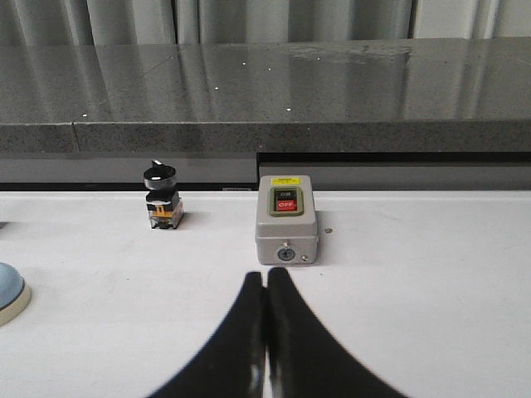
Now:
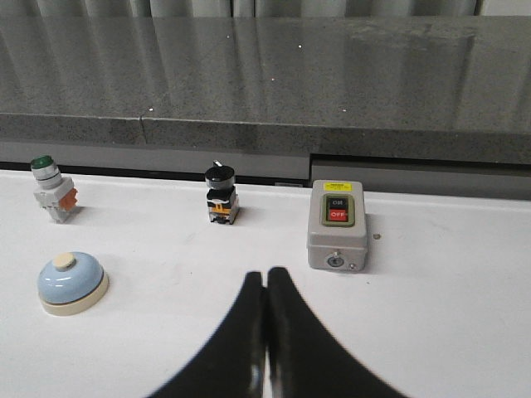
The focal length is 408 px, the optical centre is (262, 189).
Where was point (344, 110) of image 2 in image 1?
[289, 109]
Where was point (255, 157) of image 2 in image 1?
[200, 161]
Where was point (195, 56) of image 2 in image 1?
[137, 73]
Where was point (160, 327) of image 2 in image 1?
[88, 337]
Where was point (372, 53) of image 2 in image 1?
[314, 67]
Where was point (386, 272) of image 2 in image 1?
[339, 263]
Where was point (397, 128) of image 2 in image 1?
[341, 121]
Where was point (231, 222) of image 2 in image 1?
[175, 227]
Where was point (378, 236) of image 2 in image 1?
[330, 230]
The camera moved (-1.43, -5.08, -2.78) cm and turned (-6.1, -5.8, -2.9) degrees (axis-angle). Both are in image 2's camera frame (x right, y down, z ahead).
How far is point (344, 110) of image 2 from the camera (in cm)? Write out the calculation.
In image 1: (289, 109)
Lens distortion: small
Corrected for the turn = (289, 109) rotated by (6.1, 5.8, 2.9) degrees = (338, 64)
Parallax in y = 64 - 110 = -46 px
Pixels from centre = 64 - 189 = -125 px
Depth = (focal length * move down - pixels from centre * move ahead) / parallax = (408 * (-5.08) - (-125) * (-2.78)) / (-46) = (-2072.64 - 347.5) / (-46) = -2420.14 / (-46) = 52.6 cm
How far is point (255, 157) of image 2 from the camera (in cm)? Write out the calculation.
In image 1: (200, 161)
Lens distortion: small
Corrected for the turn = (200, 161) rotated by (6.1, 5.8, 2.9) degrees = (244, 115)
Parallax in y = 115 - 157 = -42 px
Pixels from centre = 115 - 189 = -74 px
Depth = (focal length * move down - pixels from centre * move ahead) / parallax = (408 * (-5.08) - (-74) * (-2.78)) / (-42) = (-2072.64 - 205.72) / (-42) = -2278.36 / (-42) = 54.2 cm
